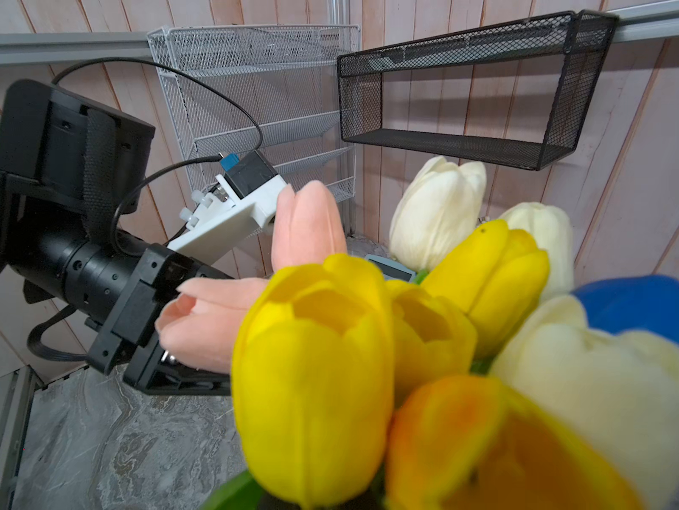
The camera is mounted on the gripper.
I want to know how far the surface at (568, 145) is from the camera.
Roughly 36.8 centimetres from the viewpoint.
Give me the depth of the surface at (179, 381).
14.7 centimetres or so.
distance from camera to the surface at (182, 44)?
Estimated at 41.6 centimetres.
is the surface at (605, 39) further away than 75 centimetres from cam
Nope
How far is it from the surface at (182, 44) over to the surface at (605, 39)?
They're about 53.9 centimetres apart.
